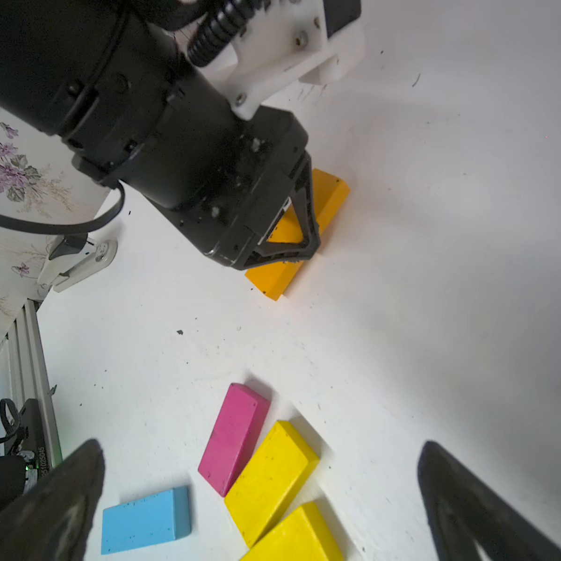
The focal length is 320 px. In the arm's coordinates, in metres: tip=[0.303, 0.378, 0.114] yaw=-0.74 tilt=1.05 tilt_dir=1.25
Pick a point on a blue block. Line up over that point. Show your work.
Blue block: pixel (149, 521)
Going straight down, the gripper lands at: (365, 452)
Offset right in the image ≈ -0.159 m
Offset up in the image ≈ -0.045 m
Image right, in the arm's axes = (cos(yaw), sin(yaw)) = (cos(-0.74), sin(-0.74)) = (0.738, -0.674)
Image up, in the arm's axes = (-sin(yaw), cos(yaw)) = (0.674, 0.738)
Move = offset right × image right + offset up × image up = -0.159 × (0.738, -0.674) + (-0.045) × (0.674, 0.738) = (-0.148, 0.074) m
Goal = tip + move = (0.303, 0.378) + (-0.148, 0.074) = (0.155, 0.452) m
Length of the move = √((-0.148)² + 0.074²) = 0.165 m
Lined up already (within 0.02 m)? 0.165 ≥ 0.02, so no
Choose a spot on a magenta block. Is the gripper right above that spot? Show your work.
Magenta block: pixel (243, 412)
Going straight down, the gripper lands at: (365, 452)
Offset right in the image ≈ -0.074 m
Offset up in the image ≈ 0.020 m
Image right, in the arm's axes = (cos(yaw), sin(yaw)) = (cos(-0.74), sin(-0.74)) = (0.738, -0.674)
Image up, in the arm's axes = (-sin(yaw), cos(yaw)) = (0.674, 0.738)
Move = offset right × image right + offset up × image up = -0.074 × (0.738, -0.674) + 0.020 × (0.674, 0.738) = (-0.041, 0.065) m
Goal = tip + move = (0.303, 0.378) + (-0.041, 0.065) = (0.262, 0.443) m
Length of the move = √((-0.041)² + 0.065²) = 0.077 m
Lined up (within 0.02 m)? 0.077 ≥ 0.02, so no
